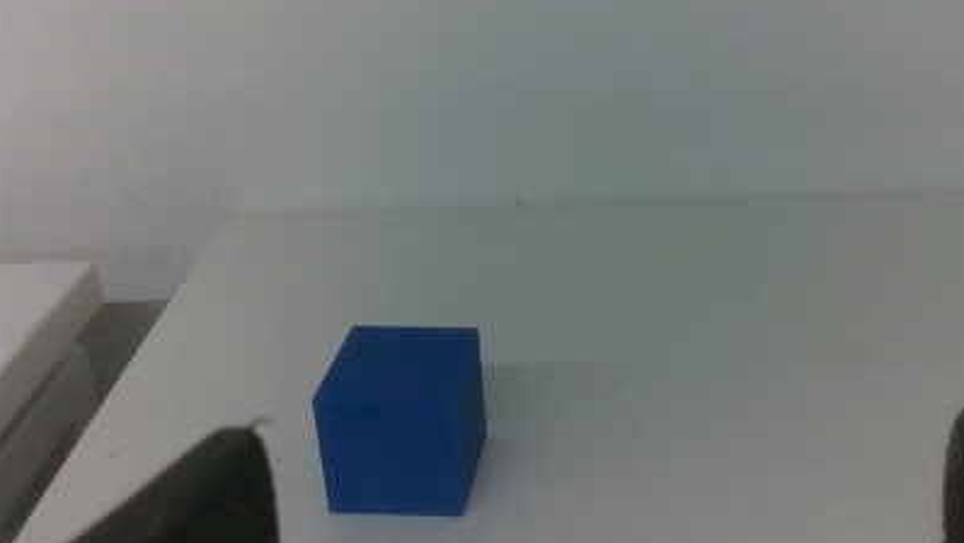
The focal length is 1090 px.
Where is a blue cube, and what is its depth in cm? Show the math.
Pixel: (400, 415)
Edges: (399, 328), (399, 515)
Size in pixels = 515 - 328 = 187 px
Physical size: about 6.9 cm
Distance from the camera = focal length * physical size / size in pixels = 1090 * 6.9 / 187 = 40.2 cm
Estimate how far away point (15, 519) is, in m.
0.50
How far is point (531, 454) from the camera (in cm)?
43.8
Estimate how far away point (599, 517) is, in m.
0.41
